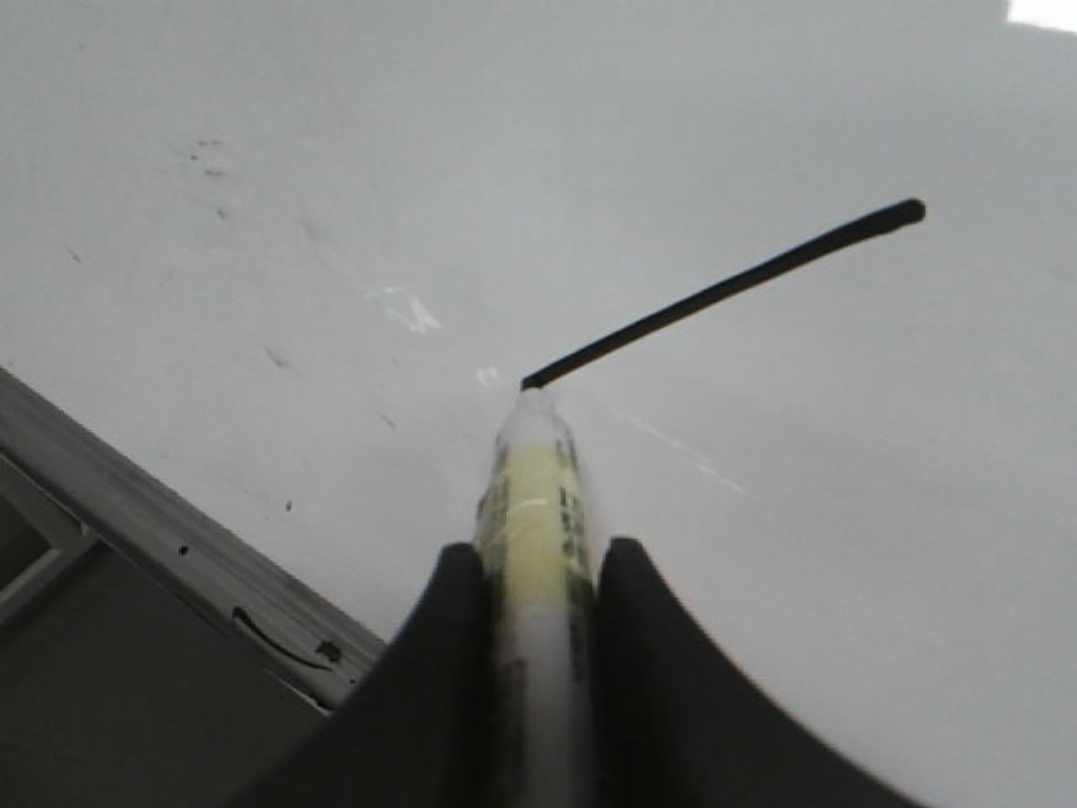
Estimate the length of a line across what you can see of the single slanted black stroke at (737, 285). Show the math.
True span ≈ 8.7 cm
Edges: (522, 380), (924, 204)
Span in the image = sqrt((924 - 522)^2 + (380 - 204)^2) = 439 px
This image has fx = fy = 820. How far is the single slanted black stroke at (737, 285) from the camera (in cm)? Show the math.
Distance = focal length * true span / span in the image = 820 * 8.7 / 439 = 16.3 cm
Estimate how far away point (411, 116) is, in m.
0.198
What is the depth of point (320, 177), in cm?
20.9
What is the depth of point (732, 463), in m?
0.166
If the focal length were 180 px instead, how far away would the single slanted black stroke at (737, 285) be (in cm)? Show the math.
Distance = focal length * true span / span in the image = 180 * 8.7 / 439 = 3.6 cm
